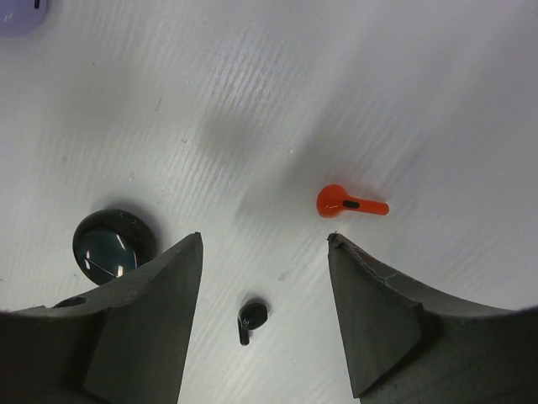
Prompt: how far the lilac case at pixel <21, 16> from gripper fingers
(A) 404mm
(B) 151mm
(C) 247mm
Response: (B) 151mm

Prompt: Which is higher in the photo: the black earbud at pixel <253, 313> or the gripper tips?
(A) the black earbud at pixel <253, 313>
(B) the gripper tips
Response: (B) the gripper tips

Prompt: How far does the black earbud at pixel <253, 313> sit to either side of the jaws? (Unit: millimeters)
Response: left: 7mm

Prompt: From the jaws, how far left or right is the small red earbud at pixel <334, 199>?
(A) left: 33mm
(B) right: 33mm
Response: (B) right: 33mm

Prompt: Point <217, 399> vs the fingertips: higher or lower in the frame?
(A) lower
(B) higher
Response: (A) lower

